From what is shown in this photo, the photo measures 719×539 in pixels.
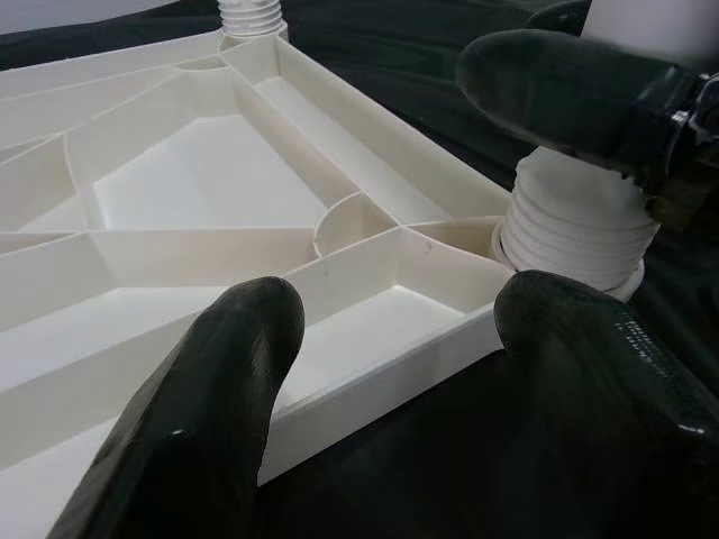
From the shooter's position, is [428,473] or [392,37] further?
[392,37]

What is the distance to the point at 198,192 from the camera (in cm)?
25.2

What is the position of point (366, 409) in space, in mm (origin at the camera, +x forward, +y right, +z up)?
(145, 3, -44)

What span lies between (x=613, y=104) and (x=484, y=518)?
0.378ft

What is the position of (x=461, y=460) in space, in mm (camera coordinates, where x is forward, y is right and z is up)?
(146, 33, -61)

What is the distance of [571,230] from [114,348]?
143 millimetres

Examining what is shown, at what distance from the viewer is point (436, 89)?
1.031 ft

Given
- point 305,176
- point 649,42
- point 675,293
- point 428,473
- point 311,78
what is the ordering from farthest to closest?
1. point 311,78
2. point 305,176
3. point 675,293
4. point 428,473
5. point 649,42

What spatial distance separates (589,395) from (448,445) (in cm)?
9.3

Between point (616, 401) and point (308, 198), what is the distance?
202mm

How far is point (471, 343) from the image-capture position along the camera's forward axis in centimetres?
15.5

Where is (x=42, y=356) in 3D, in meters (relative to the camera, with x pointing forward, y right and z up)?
(0.176, -0.121, -0.033)

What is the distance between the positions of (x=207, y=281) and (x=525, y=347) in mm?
147

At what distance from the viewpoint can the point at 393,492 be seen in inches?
5.56

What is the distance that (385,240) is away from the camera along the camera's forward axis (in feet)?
0.58

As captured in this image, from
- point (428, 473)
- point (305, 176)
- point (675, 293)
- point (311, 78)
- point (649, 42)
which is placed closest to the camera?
point (649, 42)

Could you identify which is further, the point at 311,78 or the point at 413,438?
the point at 311,78

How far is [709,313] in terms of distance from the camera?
0.18 metres

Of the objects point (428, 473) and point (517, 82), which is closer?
point (517, 82)

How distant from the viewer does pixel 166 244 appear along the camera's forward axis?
18.5cm

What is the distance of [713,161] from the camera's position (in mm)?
90

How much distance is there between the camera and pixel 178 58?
1.102 ft

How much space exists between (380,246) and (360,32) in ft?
0.97
